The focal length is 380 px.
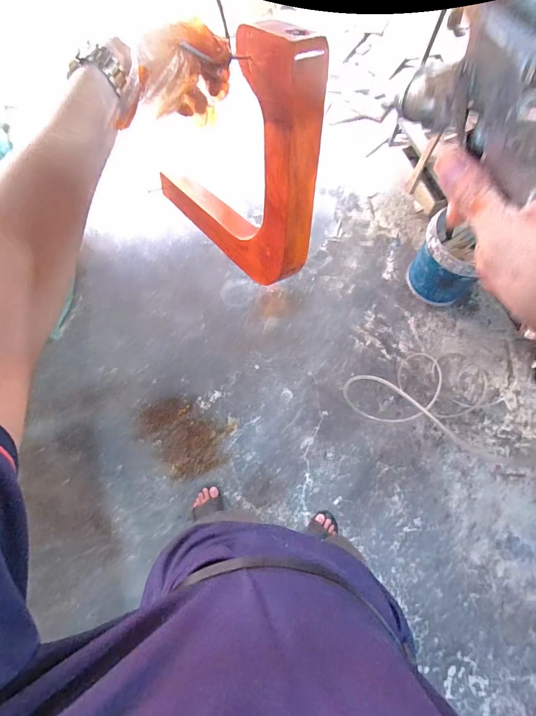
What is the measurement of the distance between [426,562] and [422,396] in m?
0.57

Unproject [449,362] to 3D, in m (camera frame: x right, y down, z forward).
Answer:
(0.697, 0.017, 1.475)

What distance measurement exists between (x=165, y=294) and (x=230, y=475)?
2.481 feet

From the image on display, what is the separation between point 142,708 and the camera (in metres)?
0.22

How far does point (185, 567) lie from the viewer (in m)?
0.47

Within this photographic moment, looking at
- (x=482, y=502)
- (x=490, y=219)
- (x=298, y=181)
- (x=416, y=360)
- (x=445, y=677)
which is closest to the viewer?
(x=490, y=219)

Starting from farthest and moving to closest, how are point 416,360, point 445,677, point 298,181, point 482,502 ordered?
point 416,360, point 482,502, point 445,677, point 298,181

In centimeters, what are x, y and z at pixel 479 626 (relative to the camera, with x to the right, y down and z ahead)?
(65.8, 83.3, 119.6)

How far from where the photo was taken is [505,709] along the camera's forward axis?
110.9cm

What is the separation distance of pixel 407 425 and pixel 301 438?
38.9 cm

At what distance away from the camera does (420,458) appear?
53.93 inches

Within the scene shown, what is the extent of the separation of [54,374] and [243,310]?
74.2cm

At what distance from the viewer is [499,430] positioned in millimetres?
1392

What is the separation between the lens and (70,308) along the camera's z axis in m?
1.52

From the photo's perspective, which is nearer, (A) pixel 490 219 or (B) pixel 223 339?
(A) pixel 490 219

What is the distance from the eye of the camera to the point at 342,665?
0.29 metres

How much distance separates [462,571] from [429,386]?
2.050ft

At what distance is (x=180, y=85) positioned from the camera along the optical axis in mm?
344

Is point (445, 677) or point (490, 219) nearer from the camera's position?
point (490, 219)

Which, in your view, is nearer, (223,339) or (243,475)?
(243,475)

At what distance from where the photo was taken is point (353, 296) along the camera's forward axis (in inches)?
62.06

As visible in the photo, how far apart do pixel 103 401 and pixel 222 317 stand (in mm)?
544

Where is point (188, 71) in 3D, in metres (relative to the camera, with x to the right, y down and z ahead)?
(-0.071, -0.255, 0.343)
